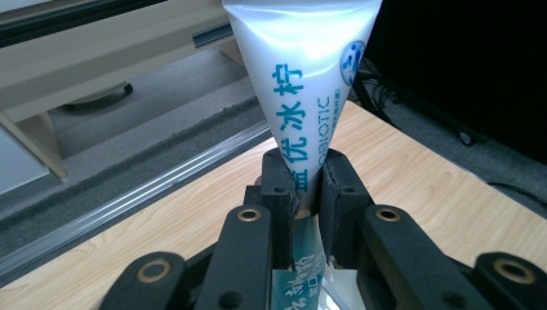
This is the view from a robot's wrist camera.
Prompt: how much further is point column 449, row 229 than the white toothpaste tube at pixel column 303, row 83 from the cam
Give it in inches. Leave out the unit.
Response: 11.6

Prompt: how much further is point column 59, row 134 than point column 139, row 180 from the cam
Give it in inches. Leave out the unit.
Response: 9.1

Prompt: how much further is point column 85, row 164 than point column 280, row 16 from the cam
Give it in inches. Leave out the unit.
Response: 50.1

